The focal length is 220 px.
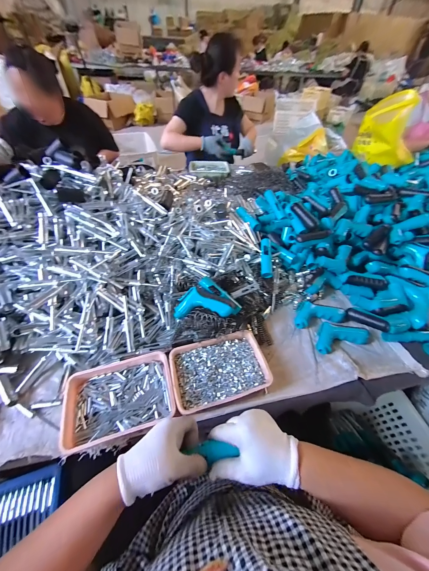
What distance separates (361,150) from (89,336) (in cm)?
140.4

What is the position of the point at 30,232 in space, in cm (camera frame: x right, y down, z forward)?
(-45.7, -13.1, 54.6)

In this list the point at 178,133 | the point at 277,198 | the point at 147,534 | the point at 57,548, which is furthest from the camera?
the point at 178,133

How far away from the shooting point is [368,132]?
1012 mm

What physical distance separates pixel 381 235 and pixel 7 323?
3.378ft

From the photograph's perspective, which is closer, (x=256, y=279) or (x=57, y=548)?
(x=57, y=548)

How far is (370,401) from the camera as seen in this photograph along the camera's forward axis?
19.45 inches

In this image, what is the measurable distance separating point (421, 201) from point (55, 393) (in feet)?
3.91

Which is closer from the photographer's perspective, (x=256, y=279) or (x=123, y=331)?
(x=123, y=331)

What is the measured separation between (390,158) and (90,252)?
131.2 centimetres

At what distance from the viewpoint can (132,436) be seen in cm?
41.2

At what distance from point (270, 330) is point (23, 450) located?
0.55 m

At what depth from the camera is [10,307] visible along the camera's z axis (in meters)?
0.49

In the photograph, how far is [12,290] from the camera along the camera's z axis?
52.3 centimetres

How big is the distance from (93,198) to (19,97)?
3.061 ft

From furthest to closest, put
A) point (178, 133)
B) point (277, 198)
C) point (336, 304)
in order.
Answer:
point (178, 133) → point (277, 198) → point (336, 304)

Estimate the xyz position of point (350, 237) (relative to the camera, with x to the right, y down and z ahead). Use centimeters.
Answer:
(44.2, -15.6, 71.5)

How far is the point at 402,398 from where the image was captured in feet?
2.43

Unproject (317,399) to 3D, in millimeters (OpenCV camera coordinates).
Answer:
(231, 257, 495)

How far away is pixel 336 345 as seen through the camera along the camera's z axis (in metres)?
0.56

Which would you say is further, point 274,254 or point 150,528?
point 274,254

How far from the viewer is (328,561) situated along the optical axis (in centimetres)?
20.6

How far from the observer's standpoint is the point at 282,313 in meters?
0.61
